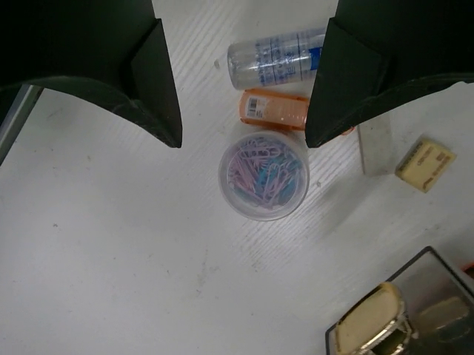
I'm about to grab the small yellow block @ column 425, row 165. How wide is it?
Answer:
Approx. 33 mm
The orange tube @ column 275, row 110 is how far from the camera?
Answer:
Approx. 214 mm
